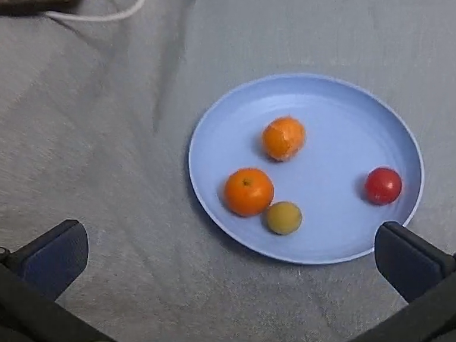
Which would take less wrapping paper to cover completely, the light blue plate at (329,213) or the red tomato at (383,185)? the red tomato
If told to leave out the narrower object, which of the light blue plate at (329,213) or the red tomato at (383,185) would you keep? the light blue plate
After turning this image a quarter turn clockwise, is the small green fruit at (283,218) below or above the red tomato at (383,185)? above
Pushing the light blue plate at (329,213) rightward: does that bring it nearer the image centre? no
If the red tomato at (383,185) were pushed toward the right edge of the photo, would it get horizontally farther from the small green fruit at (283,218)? yes
